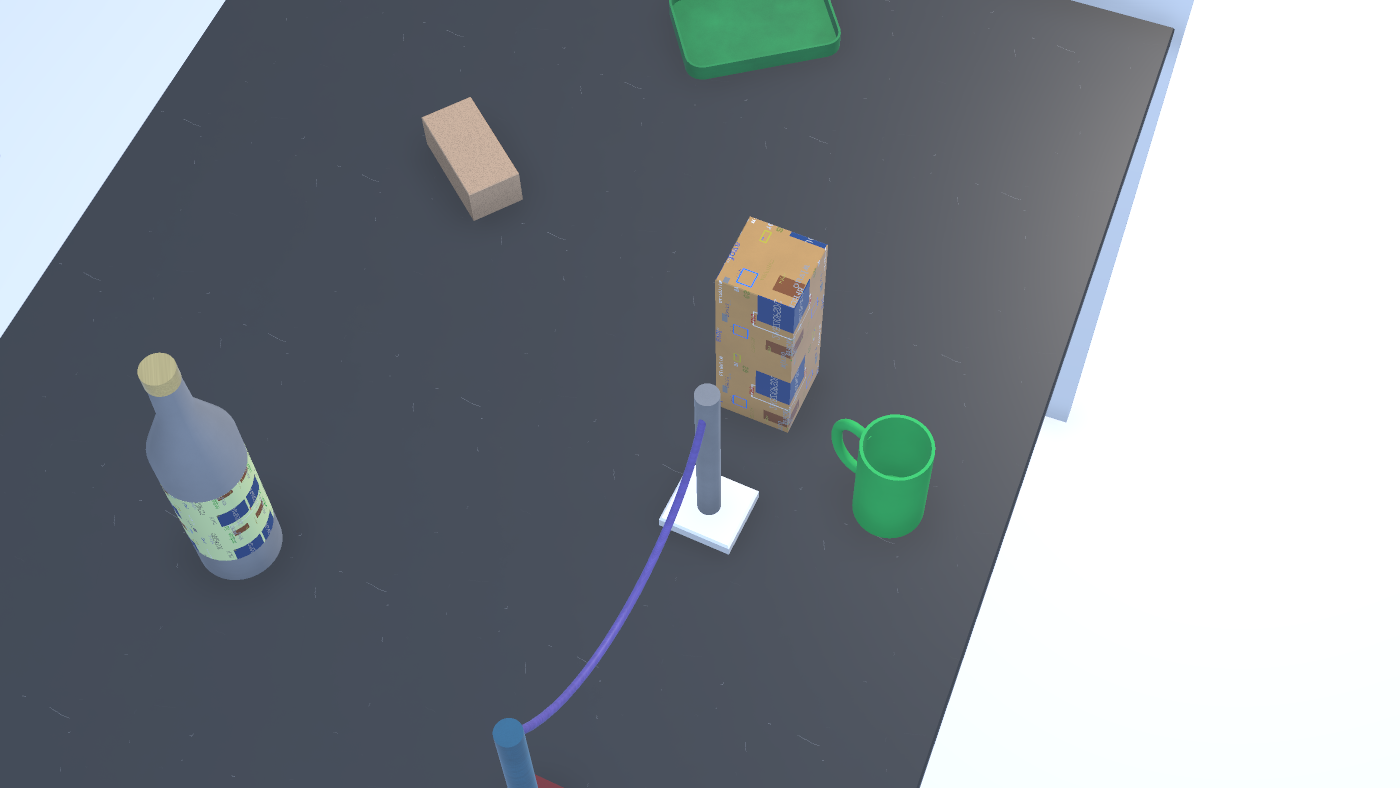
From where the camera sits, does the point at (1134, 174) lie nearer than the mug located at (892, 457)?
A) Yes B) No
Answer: B
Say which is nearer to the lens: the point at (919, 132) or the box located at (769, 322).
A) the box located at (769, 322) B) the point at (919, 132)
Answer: A
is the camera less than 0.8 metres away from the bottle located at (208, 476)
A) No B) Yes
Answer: A
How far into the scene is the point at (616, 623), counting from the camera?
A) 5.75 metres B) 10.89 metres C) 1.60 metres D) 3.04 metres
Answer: C
